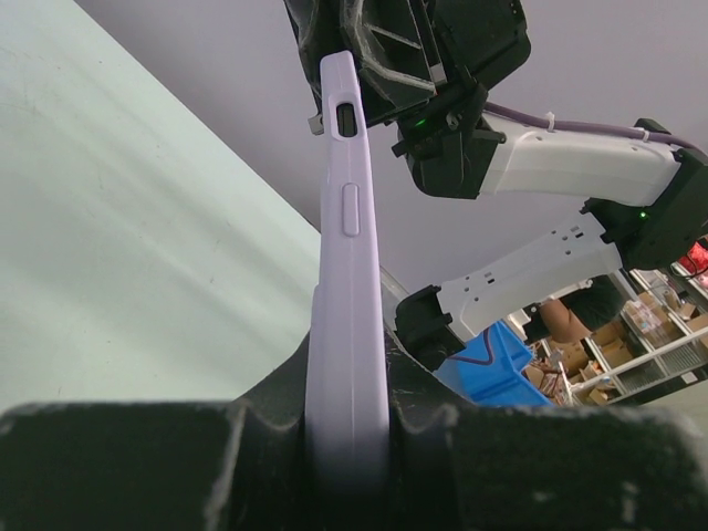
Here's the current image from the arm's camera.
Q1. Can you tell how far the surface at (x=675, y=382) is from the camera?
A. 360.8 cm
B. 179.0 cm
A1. A. 360.8 cm

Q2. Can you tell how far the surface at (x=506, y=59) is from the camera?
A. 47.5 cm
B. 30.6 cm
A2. B. 30.6 cm

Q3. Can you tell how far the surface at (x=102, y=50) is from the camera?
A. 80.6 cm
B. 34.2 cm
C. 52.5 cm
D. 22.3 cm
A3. C. 52.5 cm

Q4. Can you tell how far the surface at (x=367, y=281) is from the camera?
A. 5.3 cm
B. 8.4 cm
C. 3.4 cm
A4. B. 8.4 cm

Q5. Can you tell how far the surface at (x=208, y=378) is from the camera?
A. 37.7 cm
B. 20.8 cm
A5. A. 37.7 cm

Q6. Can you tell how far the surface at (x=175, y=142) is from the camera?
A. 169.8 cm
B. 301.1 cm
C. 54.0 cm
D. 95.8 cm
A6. C. 54.0 cm

